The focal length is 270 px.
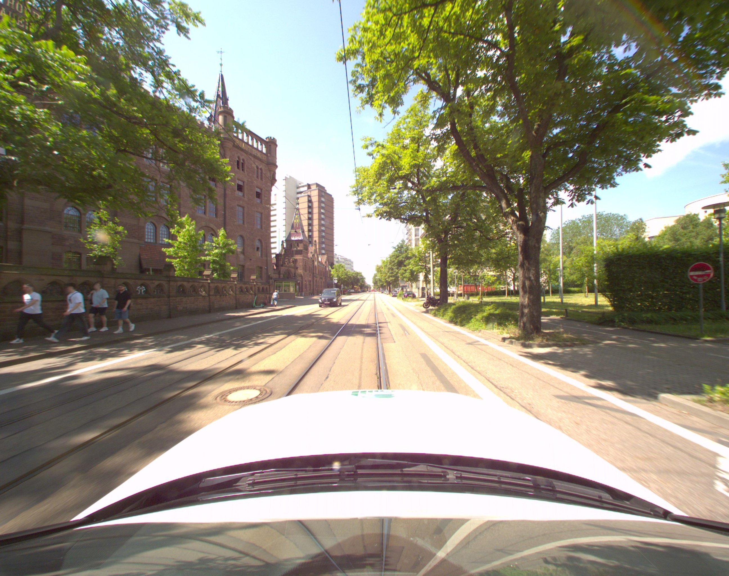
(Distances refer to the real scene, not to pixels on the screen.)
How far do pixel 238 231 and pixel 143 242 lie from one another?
10.3m

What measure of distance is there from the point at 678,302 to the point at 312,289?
6116 cm

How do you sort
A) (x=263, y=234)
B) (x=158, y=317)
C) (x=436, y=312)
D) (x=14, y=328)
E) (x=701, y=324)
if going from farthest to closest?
(x=263, y=234) → (x=436, y=312) → (x=158, y=317) → (x=701, y=324) → (x=14, y=328)

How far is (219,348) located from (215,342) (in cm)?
130

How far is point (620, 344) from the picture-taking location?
7183mm

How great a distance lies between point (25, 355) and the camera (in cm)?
663

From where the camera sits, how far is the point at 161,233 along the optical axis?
90.5 ft

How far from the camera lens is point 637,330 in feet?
30.8

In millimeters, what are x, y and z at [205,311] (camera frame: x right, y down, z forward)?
(-10593, 1578, 17573)

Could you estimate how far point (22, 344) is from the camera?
25.6ft

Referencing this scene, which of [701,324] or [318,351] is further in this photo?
[701,324]

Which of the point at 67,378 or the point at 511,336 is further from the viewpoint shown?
the point at 511,336

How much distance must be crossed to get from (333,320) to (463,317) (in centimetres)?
638

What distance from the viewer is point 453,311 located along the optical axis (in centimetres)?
1451

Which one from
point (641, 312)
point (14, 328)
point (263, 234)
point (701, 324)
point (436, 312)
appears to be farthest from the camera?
point (263, 234)

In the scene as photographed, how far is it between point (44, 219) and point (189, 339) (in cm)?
2143

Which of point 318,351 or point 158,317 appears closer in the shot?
point 318,351

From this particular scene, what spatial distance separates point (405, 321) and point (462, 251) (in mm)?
6796

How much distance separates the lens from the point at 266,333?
9986mm

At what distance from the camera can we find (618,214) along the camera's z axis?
46.4m

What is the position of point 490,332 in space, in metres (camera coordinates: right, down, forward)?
(4.28, 1.61, 9.69)

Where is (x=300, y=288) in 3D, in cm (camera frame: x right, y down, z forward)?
(-1438, 51, 5708)

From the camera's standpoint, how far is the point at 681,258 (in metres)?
10.4
